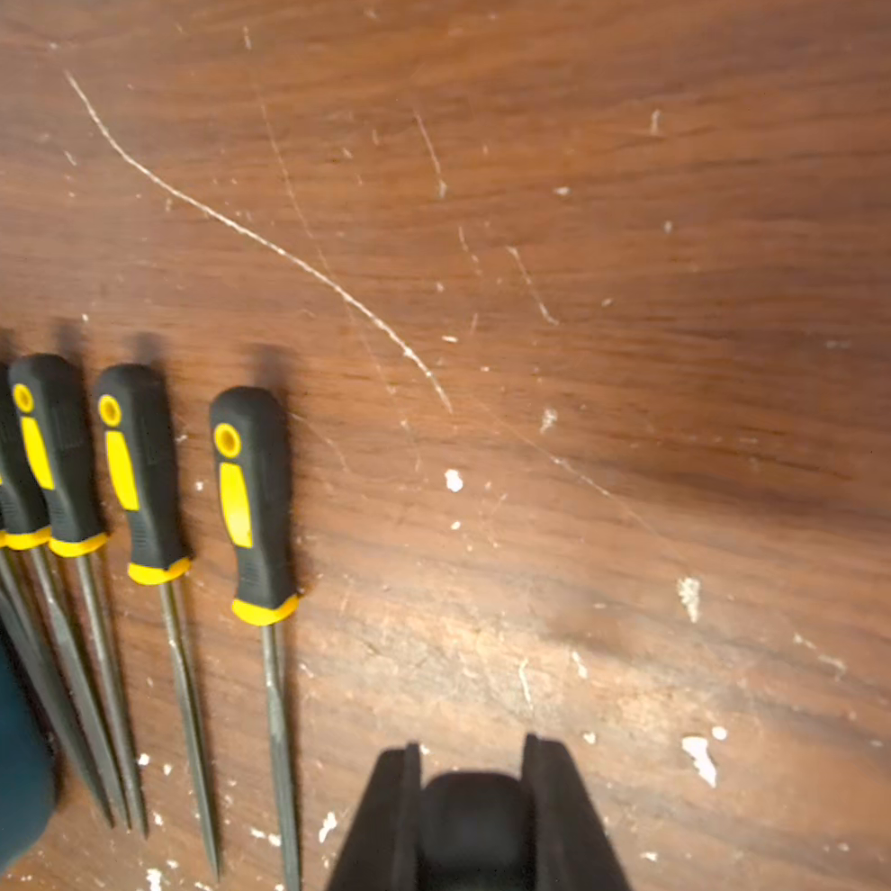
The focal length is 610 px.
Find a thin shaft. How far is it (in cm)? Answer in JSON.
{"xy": [170, 587], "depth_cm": 19.3}
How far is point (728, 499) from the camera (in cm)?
12.4
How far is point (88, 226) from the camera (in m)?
0.180
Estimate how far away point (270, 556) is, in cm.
16.5
